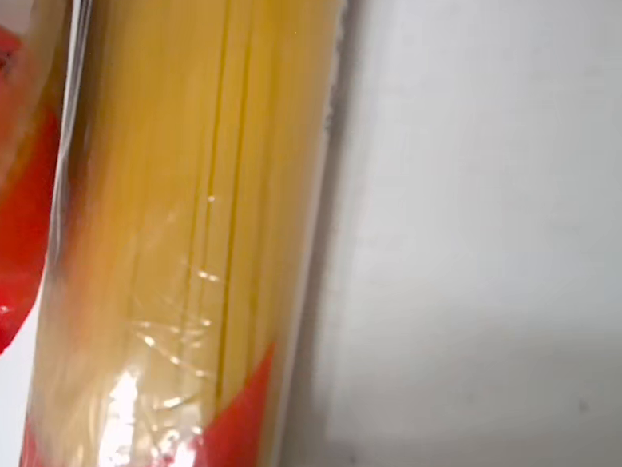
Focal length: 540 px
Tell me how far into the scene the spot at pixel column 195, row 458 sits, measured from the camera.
The photo places the spot at pixel column 195, row 458 at a depth of 8 cm.

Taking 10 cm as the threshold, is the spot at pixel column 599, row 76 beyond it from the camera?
no

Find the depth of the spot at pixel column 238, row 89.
Relative to the camera, the spot at pixel column 238, row 89 sits at a depth of 8 cm.

